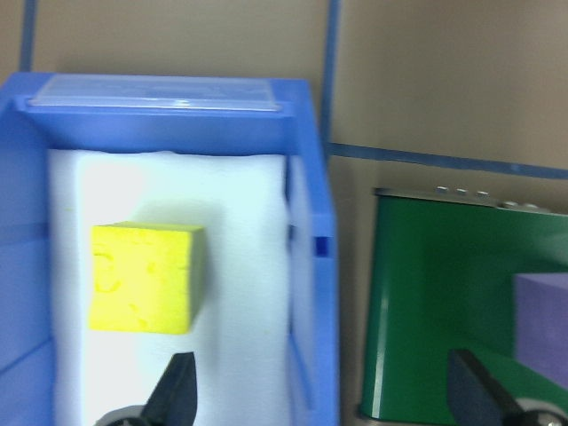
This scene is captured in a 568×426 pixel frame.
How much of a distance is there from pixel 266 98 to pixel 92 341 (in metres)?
0.209

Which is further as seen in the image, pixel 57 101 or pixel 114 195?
pixel 114 195

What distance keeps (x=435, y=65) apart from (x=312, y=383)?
267 millimetres

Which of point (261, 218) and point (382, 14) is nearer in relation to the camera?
point (261, 218)

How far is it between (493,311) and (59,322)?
0.986ft

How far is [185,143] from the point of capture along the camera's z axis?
11.54 inches

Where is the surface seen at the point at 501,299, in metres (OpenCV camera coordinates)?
(0.145, 0.058, 0.277)

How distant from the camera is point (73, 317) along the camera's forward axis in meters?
0.290

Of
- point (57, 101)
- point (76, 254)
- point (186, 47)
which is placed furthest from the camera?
point (186, 47)

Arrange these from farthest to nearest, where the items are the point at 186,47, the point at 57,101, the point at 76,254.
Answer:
1. the point at 186,47
2. the point at 76,254
3. the point at 57,101

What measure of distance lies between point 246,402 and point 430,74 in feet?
0.970

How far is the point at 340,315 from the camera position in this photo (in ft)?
1.115

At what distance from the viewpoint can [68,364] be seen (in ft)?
0.952

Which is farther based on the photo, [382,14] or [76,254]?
[382,14]

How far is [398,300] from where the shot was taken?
0.273m

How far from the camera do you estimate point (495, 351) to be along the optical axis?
0.911ft

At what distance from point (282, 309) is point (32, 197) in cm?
18.8

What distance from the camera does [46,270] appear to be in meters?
0.288

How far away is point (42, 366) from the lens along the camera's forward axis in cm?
27.6

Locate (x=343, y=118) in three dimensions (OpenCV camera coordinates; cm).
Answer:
(4.5, -7.7, 33.5)

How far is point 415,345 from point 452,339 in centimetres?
2.5

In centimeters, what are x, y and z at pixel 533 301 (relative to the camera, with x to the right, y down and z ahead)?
(16.0, 5.7, 26.6)

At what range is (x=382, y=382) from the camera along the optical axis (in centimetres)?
27.3
